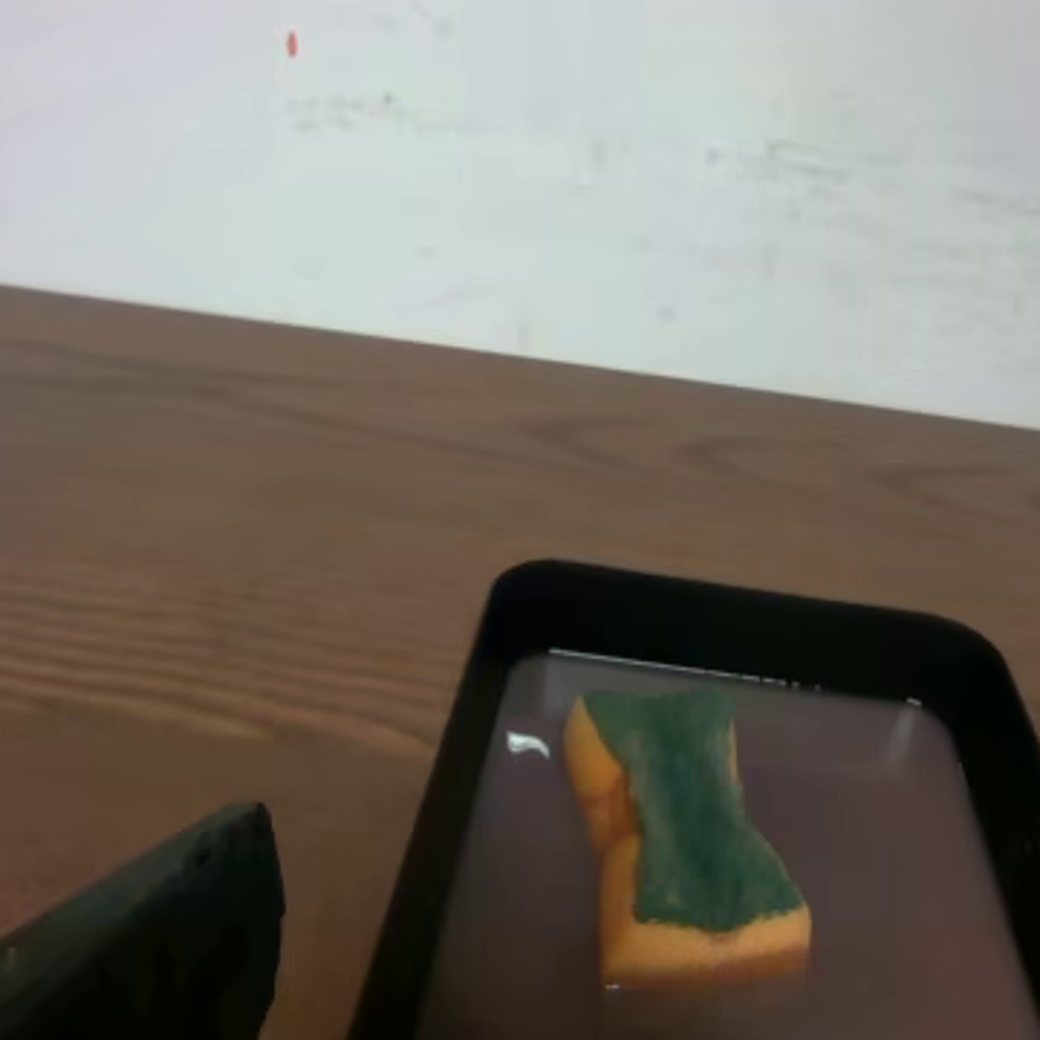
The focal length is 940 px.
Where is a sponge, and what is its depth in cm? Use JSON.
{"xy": [706, 914], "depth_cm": 24.6}
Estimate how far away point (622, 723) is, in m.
0.293
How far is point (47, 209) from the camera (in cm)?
56.5
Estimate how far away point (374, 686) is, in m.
0.339
